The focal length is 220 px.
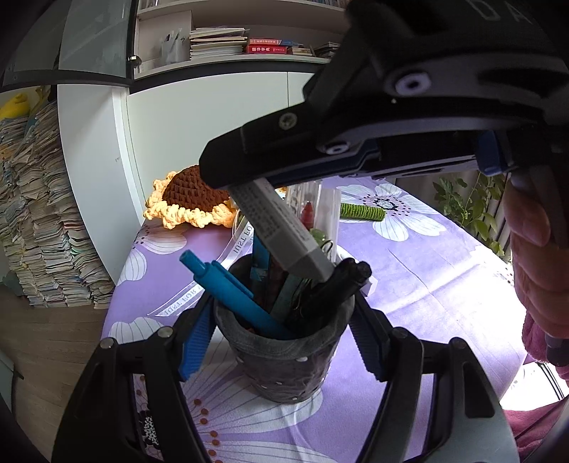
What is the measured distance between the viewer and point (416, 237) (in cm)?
30.9

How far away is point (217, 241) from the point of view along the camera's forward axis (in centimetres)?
31.3

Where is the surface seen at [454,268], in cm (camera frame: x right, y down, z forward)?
(24.1, 5.1, 24.0)

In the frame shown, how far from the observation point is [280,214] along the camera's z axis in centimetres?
6.8

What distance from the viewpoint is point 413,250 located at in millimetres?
283

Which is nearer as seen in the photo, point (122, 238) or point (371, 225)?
point (371, 225)

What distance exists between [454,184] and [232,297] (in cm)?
77.4

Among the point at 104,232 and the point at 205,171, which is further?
the point at 104,232

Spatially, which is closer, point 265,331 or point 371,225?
point 265,331

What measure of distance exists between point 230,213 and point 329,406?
28.9 centimetres

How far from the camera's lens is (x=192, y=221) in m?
0.291

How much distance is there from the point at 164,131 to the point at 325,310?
2.270 feet

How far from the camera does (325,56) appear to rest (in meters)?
0.689

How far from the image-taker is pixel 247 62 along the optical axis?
53.1 centimetres

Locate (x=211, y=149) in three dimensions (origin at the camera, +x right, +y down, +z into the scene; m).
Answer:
(-0.025, -0.028, 0.067)

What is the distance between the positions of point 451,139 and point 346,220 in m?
0.293

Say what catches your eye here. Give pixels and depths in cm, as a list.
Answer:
- pen holder (285, 353): 7.8 cm
- black pens (338, 285): 8.3 cm
- purple floral tablecloth (427, 271): 24.2 cm

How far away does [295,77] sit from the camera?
0.583m
